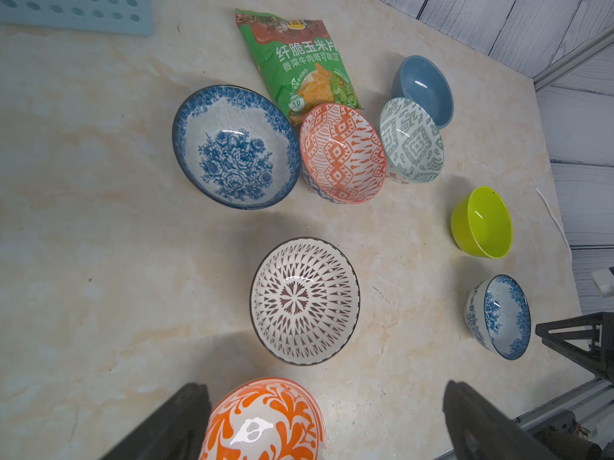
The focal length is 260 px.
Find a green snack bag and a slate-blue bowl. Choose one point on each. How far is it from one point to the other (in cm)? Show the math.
Green snack bag: at (292, 48), depth ≈ 31.4 cm
Slate-blue bowl: at (420, 83), depth ≈ 43.9 cm
Offset across the image ≈ 21.0 cm
Depth offset = 43.9 - 31.4 = 12.5 cm
Straight-line distance = sqrt(offset across the image^2 + depth offset^2) = sqrt(21.0^2 + 12.5^2) = 24.4 cm
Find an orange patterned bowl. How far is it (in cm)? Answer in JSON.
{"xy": [343, 155], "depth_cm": 34.7}
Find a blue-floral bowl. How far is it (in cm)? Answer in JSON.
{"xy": [236, 144], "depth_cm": 29.7}
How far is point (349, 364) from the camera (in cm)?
31.7
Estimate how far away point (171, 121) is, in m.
0.278
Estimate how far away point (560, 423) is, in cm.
45.0
